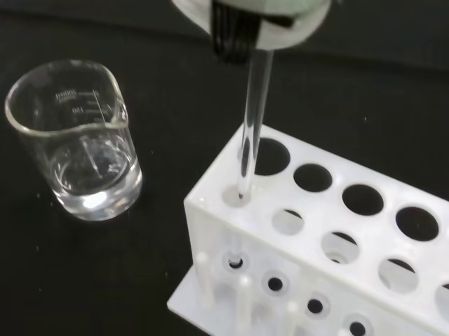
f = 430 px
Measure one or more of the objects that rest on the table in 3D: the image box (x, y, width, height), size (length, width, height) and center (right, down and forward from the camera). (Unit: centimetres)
- clear glass beaker: [6, 60, 136, 160], [6.7, 6.4, 9.9], [-9.7, -1.5, 30.1] cm

